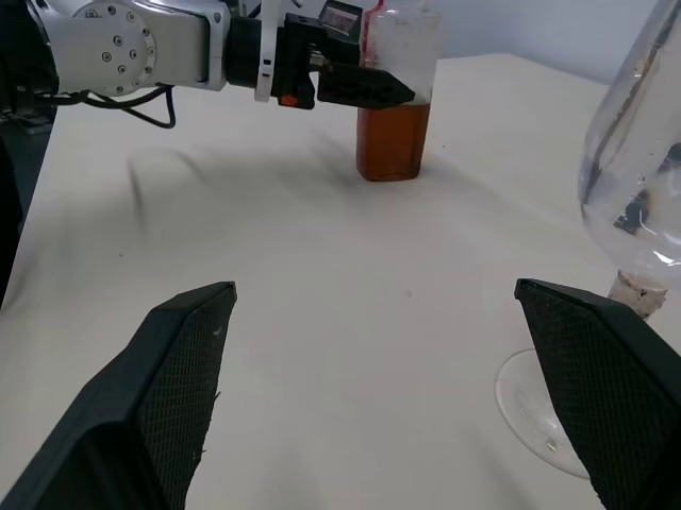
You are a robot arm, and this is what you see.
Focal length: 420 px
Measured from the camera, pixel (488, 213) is 34.5 centimeters away.
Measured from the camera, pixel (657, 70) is 11.2 centimeters away.
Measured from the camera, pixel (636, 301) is 14.4 centimeters away.
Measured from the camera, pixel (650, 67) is 11.4 centimeters away.
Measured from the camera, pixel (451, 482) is 17.1 centimeters away.
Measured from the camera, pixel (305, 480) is 16.9 centimeters away.
